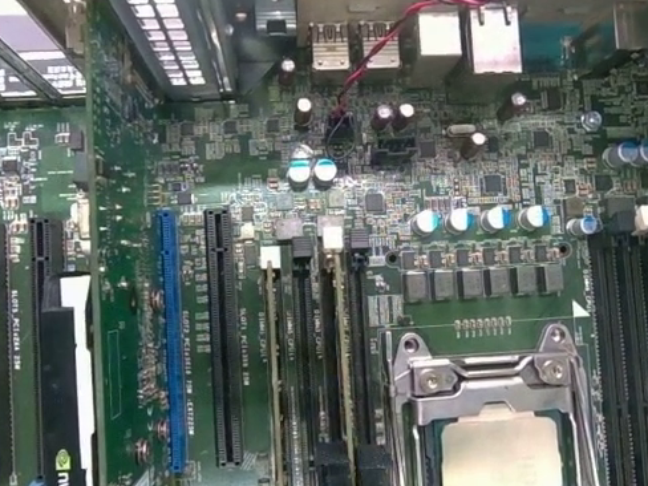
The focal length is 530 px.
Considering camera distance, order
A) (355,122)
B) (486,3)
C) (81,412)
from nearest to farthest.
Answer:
(81,412)
(486,3)
(355,122)

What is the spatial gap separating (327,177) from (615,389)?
5.22 inches

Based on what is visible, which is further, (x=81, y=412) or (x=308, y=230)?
(x=308, y=230)

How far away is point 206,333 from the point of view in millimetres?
189

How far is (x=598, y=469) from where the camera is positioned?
0.19 metres

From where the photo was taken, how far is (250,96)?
20.1 centimetres

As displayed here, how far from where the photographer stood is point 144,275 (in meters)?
0.16

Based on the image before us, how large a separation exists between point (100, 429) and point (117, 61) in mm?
96

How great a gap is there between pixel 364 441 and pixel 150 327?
85 mm

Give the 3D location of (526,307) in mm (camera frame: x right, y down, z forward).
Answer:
(76, 24, 198)

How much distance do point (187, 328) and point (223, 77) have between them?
8.9cm

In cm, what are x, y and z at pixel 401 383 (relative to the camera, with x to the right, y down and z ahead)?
(2.8, 5.1, 19.0)

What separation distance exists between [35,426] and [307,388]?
3.83 inches

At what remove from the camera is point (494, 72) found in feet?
0.58

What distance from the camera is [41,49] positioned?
0.16m

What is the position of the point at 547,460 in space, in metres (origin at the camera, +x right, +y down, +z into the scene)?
(0.080, 0.078, 0.185)

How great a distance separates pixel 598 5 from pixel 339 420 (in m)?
0.17

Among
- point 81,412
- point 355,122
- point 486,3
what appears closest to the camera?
point 81,412

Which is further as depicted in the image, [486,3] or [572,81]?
[572,81]

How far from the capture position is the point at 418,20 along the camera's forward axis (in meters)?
0.18

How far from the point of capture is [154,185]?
178 millimetres

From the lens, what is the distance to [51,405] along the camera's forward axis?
0.385ft

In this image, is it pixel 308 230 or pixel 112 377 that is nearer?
pixel 112 377
